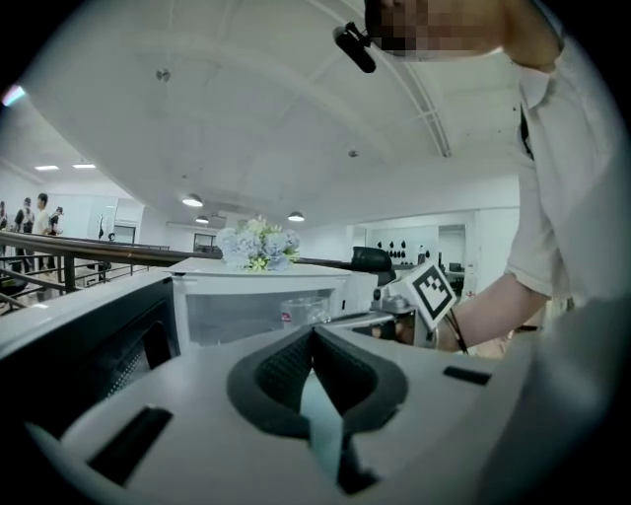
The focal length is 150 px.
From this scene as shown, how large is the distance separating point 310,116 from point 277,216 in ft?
14.231

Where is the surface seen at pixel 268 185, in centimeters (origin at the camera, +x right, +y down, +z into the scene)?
(-147.9, -211.2, 442.6)

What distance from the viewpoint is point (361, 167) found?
3548 millimetres

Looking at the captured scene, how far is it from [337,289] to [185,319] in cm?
28.7

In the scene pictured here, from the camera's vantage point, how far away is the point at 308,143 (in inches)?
112.00

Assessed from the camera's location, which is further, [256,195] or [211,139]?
[256,195]

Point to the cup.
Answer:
(307, 309)

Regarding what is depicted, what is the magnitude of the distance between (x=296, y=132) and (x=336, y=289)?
3.374 metres

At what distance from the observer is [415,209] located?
9.745ft

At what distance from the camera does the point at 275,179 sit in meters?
4.123

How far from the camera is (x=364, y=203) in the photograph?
12.804 feet

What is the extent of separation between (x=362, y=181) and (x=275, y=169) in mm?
2443

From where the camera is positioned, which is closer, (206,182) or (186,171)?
(186,171)

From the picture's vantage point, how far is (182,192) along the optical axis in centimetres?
355.7

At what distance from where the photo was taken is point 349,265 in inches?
39.64

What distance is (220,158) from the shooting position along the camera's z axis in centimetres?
291.2

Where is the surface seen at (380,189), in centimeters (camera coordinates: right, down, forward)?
(171.1, -161.9, 354.1)

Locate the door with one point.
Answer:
[90, 346]

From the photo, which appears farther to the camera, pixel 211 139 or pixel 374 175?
pixel 374 175
